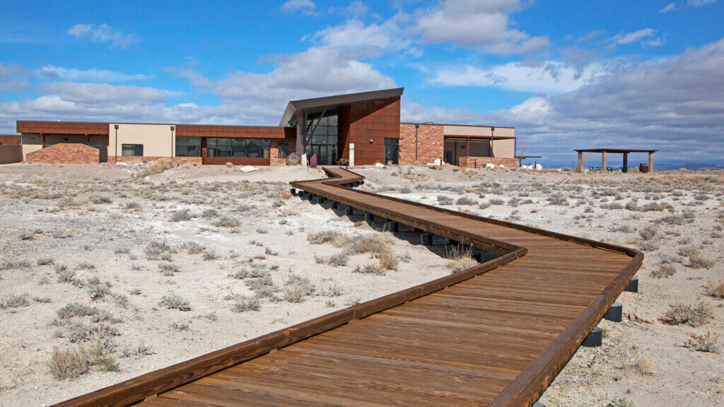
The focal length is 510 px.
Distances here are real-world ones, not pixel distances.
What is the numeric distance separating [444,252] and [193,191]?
1713 centimetres

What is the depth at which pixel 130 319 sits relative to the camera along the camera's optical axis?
23.6 feet

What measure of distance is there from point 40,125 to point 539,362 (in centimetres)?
5700

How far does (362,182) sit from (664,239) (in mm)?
19583

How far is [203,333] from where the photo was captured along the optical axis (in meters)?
6.87

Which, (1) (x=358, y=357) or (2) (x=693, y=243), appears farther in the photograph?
(2) (x=693, y=243)

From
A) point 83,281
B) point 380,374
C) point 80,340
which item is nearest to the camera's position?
point 380,374

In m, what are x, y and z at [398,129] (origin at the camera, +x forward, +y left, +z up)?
(44.66, -3.18, 6.45)

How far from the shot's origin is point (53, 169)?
39.8m

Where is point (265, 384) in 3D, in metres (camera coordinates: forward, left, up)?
(3.67, 0.69, -1.30)

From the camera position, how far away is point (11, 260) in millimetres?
9711

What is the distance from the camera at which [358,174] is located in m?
33.2

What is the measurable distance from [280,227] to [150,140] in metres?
39.9

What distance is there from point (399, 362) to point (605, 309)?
9.83 feet

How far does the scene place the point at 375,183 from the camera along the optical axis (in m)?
31.4

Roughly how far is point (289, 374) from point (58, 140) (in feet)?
185

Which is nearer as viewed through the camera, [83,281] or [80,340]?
[80,340]

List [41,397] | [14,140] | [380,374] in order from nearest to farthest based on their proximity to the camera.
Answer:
1. [380,374]
2. [41,397]
3. [14,140]

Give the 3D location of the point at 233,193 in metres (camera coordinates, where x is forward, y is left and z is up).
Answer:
(25.80, 6.47, 0.52)

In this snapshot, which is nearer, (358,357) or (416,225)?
(358,357)

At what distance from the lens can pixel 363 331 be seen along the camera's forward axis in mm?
4855

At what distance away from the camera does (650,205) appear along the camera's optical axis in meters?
18.2

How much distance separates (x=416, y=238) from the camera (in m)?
14.3
